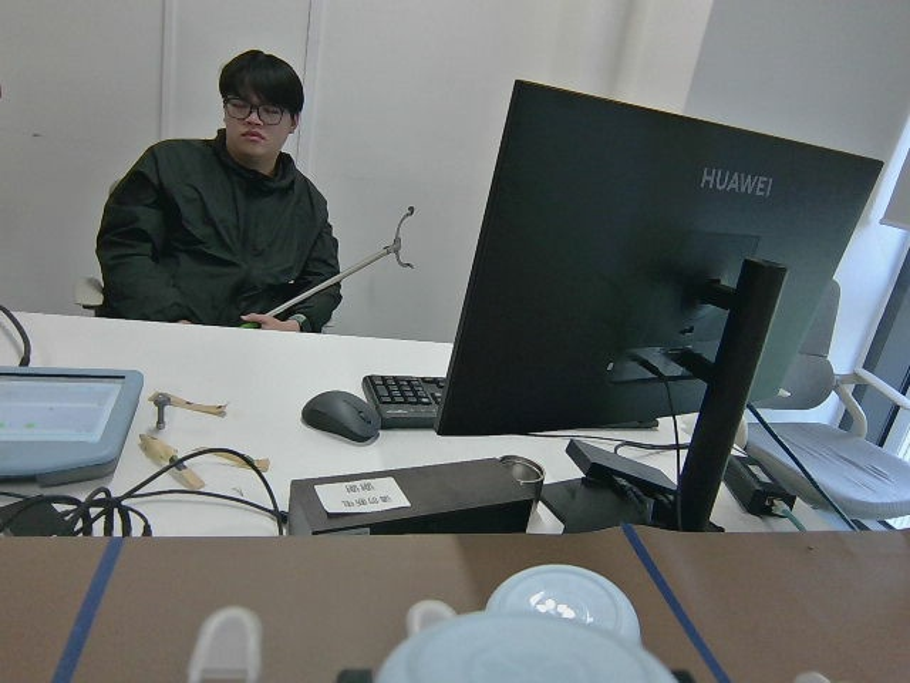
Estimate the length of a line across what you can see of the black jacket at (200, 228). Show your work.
Actual size ≈ 53.8 cm
Edges: (100, 228), (330, 228)
Size in pixels = 330 − 100 = 230 px
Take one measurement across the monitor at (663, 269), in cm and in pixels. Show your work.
Actual size ≈ 31.0 cm
Edges: (630, 419), (698, 120)
Size in pixels = √((698 − 630)² + (419 − 120)²) = 307 px
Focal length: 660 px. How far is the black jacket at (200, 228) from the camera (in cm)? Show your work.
Depth = focal length × actual size / size in pixels = 660 × 53.8 / 230 = 154.4 cm
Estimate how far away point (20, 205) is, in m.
2.063
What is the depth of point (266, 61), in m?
1.574
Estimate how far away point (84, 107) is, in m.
2.010
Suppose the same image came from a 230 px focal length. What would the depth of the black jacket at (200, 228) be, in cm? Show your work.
Depth = focal length × actual size / size in pixels = 230 × 53.8 / 230 = 53.8 cm
